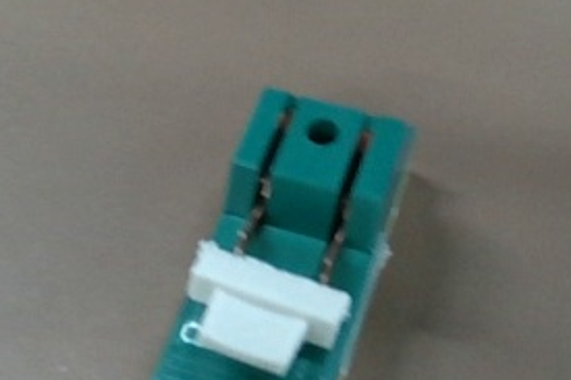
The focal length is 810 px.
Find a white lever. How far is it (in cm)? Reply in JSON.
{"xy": [252, 312], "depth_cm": 19.0}
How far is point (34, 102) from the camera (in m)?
0.282
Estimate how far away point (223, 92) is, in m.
0.281
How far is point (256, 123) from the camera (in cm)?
21.4
